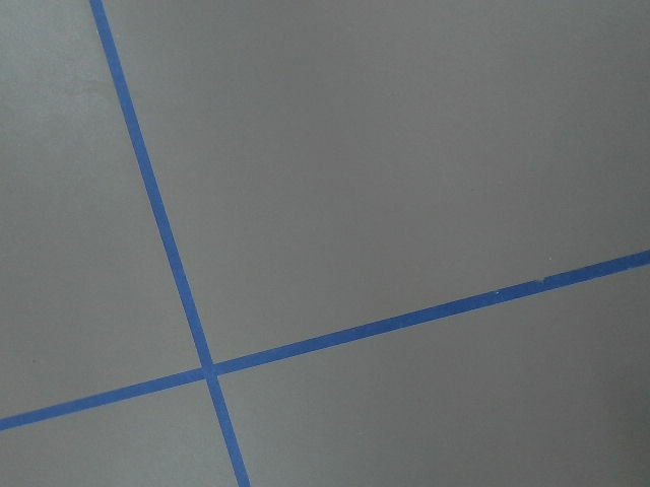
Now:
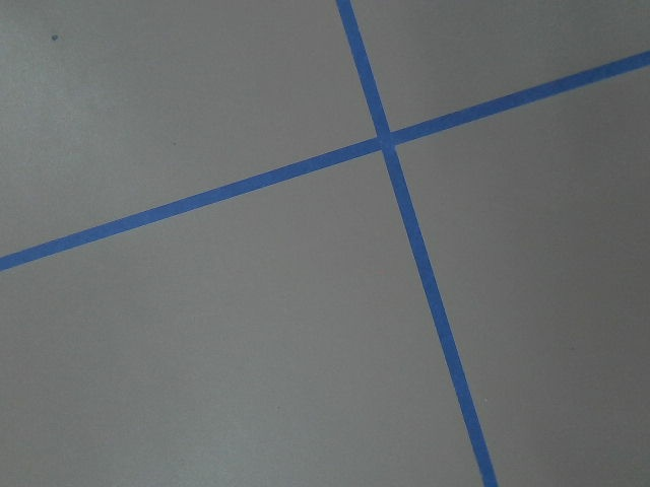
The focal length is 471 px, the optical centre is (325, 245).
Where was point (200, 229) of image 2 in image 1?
[56, 435]
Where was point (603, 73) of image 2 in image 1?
[400, 323]
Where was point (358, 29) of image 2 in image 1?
[183, 273]
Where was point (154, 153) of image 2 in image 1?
[16, 369]
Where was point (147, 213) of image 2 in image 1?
[13, 418]
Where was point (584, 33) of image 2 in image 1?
[383, 286]
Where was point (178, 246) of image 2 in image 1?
[38, 447]
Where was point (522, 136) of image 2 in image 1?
[327, 374]
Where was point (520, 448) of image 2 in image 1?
out of view
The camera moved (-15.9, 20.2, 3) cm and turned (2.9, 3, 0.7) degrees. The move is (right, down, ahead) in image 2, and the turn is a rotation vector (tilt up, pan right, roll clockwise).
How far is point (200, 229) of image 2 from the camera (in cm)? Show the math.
Match in image 1: (56, 435)
Lens distortion: small
Without the rotation = (56, 435) rotated by (-2.9, -3, -0.7) degrees = (18, 474)
Parallax in y = 474 - 229 = 245 px
Pixels from centre = 474 - 245 = 229 px
Depth = (focal length * move down - pixels from centre * move ahead) / parallax = (471 * 20.2 - 229 * 3) / 245 = (9514.2 - 687) / 245 = 8827.2 / 245 = 36.0 cm
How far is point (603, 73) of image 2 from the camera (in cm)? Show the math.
Match in image 1: (400, 323)
Lens distortion: small
Without the rotation = (400, 323) rotated by (-2.9, -3, -0.7) degrees = (377, 346)
Parallax in y = 346 - 73 = 273 px
Pixels from centre = 346 - 245 = 101 px
Depth = (focal length * move down - pixels from centre * move ahead) / parallax = (471 * 20.2 - 101 * 3) / 273 = (9514.2 - 303) / 273 = 9211.2 / 273 = 33.7 cm
